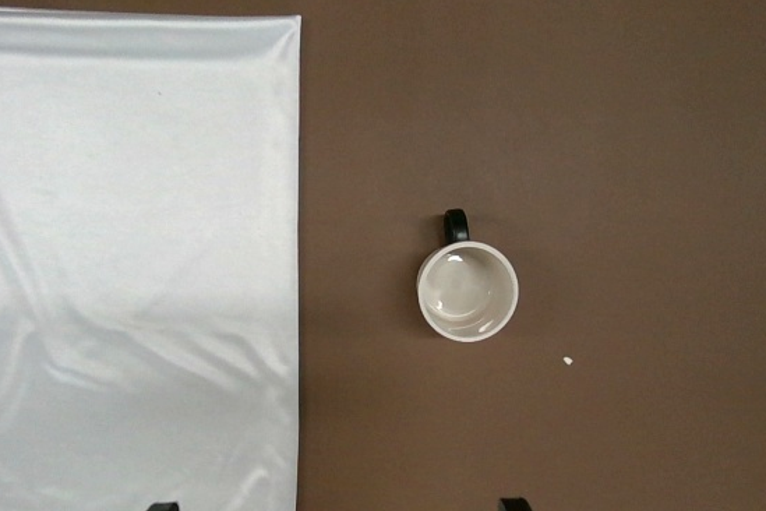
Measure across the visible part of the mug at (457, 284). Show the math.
Physical size: about 10.2 cm
Edges: (424, 316), (495, 249)
Size in pixels = sqrt((495 - 424)^2 + (316 - 249)^2) = 98 px
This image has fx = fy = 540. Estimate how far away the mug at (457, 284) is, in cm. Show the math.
Distance from the camera = focal length * physical size / size in pixels = 540 * 10.2 / 98 = 56.2 cm
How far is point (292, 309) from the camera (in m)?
0.598
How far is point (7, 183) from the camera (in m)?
0.580
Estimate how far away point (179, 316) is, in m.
0.600
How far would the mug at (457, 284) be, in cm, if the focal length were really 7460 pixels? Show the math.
Distance from the camera = focal length * physical size / size in pixels = 7460 * 10.2 / 98 = 776.4 cm
